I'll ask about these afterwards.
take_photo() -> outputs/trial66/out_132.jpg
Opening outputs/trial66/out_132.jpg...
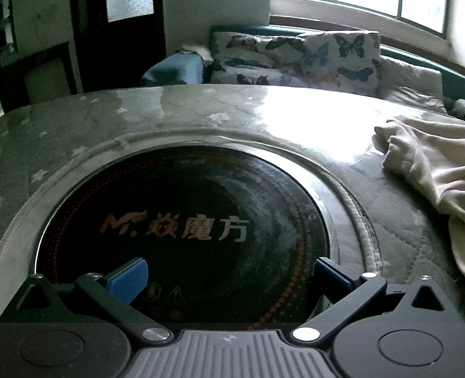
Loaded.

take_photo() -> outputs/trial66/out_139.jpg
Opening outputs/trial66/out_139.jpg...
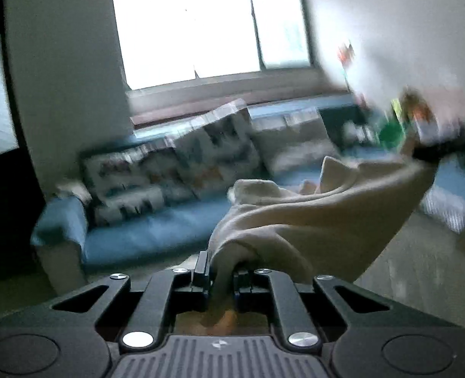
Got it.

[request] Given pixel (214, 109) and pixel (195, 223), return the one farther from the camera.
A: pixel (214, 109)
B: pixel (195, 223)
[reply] A
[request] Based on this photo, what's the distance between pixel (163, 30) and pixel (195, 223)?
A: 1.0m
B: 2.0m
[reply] B
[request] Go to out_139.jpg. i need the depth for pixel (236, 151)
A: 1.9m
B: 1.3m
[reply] A
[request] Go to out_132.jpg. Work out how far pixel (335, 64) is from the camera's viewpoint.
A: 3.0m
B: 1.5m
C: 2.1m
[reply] B
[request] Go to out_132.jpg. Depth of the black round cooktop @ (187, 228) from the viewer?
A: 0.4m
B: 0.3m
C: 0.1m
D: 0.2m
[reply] D
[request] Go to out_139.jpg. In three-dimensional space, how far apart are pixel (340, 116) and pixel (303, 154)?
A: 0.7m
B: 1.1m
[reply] A
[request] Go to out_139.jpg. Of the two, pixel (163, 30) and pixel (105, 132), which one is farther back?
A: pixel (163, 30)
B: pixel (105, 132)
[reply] A
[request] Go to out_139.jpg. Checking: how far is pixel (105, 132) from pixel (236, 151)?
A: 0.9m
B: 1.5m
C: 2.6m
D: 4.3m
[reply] A
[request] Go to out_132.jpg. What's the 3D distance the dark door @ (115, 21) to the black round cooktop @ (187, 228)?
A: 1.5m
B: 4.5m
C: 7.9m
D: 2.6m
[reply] D
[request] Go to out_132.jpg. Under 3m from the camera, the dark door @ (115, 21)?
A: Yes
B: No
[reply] A
